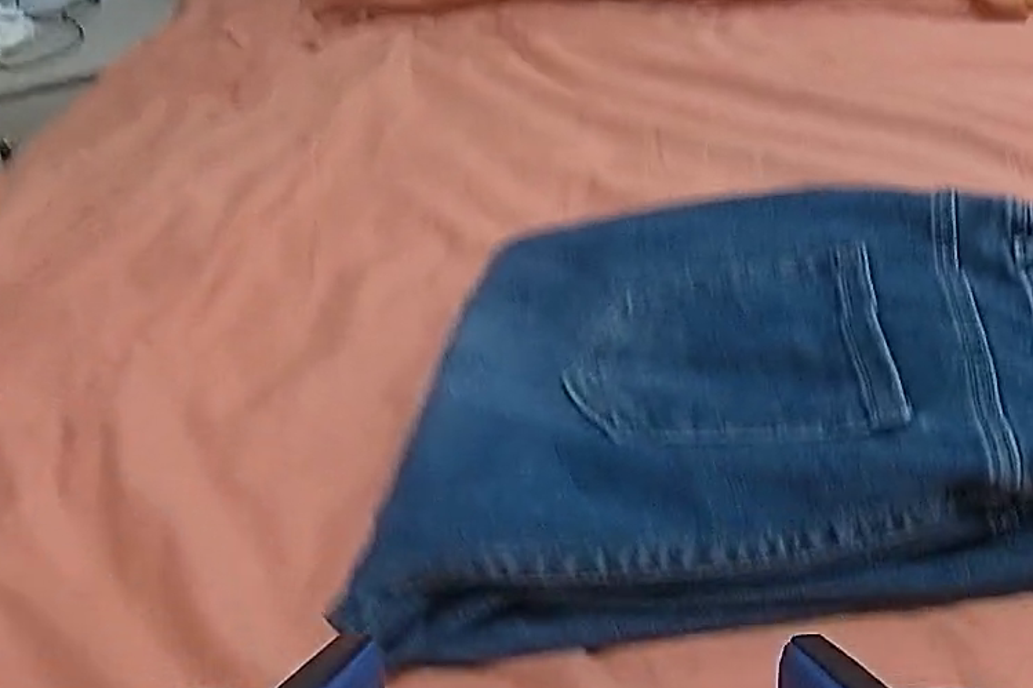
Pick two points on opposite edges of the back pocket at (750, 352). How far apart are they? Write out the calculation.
Real span ≈ 14.6 cm
Edge pixels: (562, 376), (884, 336)
Span in pixels = sqrt((884 - 562)^2 + (376 - 336)^2) = 324 px
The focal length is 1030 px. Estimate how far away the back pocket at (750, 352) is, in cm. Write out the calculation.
Distance = focal length * real span / span in pixels = 1030 * 14.6 / 324 = 46.4 cm
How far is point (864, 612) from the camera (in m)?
0.383
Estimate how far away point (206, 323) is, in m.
0.567
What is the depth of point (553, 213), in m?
0.637
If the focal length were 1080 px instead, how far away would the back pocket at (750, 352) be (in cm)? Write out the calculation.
Distance = focal length * real span / span in pixels = 1080 * 14.6 / 324 = 48.7 cm
